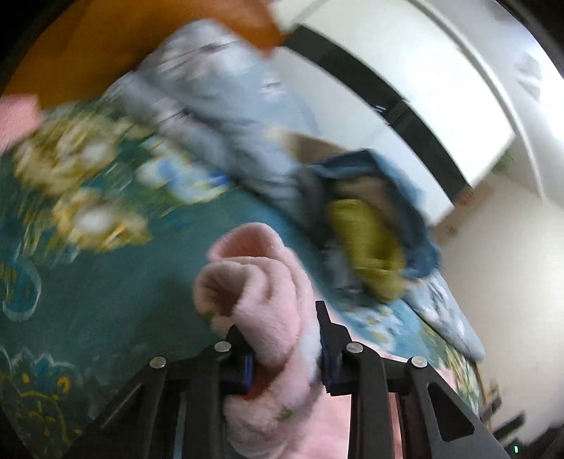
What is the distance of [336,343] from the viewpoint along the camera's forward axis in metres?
0.08

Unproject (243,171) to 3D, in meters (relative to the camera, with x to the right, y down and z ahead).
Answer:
(-0.082, -0.152, 0.403)

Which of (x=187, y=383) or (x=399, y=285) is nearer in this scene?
(x=187, y=383)

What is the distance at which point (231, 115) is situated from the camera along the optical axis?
0.37 meters

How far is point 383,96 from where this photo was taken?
4.071 feet

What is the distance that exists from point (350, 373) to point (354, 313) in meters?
0.34

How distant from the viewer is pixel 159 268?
0.20m

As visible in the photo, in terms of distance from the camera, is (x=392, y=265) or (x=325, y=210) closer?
(x=392, y=265)

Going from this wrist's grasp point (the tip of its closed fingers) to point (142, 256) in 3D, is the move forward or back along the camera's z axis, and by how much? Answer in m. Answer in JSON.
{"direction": "forward", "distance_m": 0.066}

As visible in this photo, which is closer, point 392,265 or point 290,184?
point 392,265

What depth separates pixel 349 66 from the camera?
45.40 inches

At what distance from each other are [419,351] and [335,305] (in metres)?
0.33

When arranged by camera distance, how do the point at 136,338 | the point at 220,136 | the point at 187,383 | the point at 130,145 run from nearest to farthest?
the point at 187,383 < the point at 136,338 < the point at 130,145 < the point at 220,136

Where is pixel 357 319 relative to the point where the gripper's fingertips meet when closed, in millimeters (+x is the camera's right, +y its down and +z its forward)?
(135, 96, 242)

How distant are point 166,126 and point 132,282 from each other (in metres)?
0.33

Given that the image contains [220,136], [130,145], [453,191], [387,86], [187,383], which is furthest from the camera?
[453,191]

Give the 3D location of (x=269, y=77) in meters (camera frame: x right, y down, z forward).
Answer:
(-0.054, -0.595, 0.580)

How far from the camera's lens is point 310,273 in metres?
0.37

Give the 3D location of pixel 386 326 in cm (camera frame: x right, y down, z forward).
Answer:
(22.3, 16.9, 42.1)

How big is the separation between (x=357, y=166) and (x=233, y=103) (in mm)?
295

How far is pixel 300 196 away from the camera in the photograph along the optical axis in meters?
0.43

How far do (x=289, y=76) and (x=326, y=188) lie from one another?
143.4 centimetres

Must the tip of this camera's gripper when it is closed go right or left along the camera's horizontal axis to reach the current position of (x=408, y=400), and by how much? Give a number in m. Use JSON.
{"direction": "right", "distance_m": 0.043}

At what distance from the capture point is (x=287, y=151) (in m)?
0.49

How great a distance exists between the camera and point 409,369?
0.200ft

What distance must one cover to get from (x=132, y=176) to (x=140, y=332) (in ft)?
0.75

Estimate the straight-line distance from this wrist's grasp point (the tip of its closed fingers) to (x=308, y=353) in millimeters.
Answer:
54
